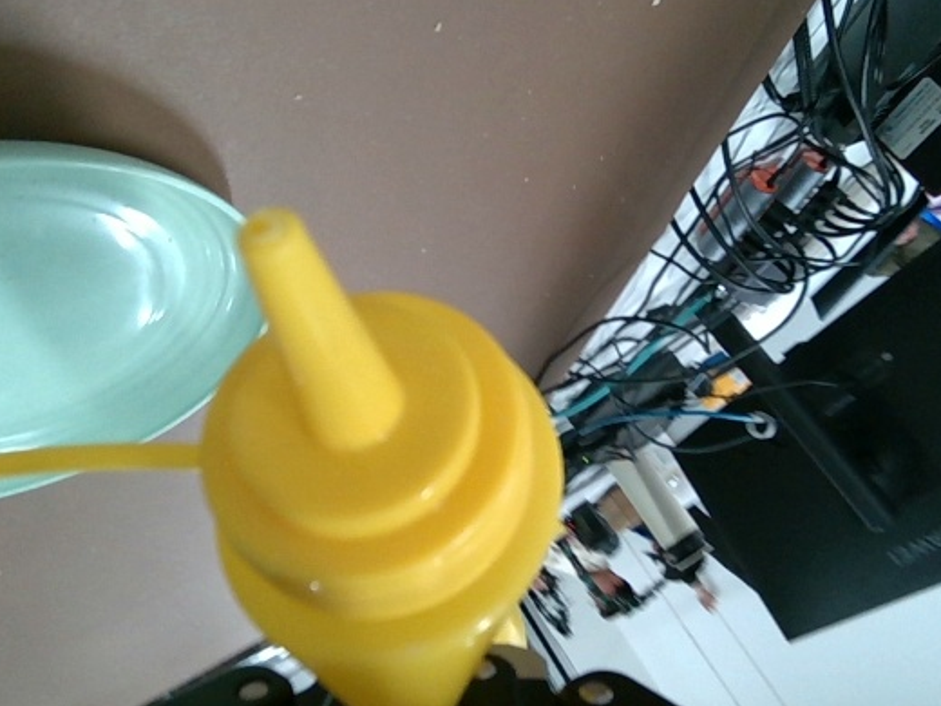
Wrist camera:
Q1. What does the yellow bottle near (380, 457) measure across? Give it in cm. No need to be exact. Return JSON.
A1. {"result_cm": 5}

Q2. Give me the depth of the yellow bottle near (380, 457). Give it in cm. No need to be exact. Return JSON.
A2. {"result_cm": 8}

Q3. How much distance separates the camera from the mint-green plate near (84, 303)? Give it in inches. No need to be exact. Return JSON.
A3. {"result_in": 11}

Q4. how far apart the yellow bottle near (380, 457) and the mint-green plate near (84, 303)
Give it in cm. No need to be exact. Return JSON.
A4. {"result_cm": 26}

